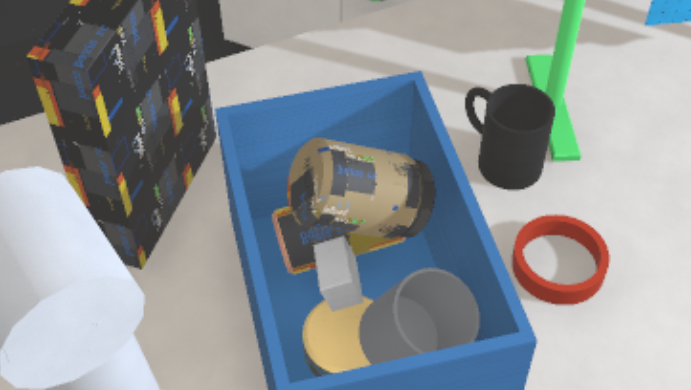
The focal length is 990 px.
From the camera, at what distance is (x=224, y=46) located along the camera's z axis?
6.885 feet

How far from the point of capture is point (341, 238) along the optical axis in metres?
0.94

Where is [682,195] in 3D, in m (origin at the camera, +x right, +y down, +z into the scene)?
(0.357, 0.000, 1.069)

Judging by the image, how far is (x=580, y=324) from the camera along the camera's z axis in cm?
97.3

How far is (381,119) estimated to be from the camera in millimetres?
973

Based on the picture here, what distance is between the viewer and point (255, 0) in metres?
1.98

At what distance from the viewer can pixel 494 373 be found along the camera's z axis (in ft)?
2.60

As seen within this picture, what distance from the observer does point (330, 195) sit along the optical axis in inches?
33.28

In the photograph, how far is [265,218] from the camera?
1048 mm

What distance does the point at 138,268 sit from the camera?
1.01 meters
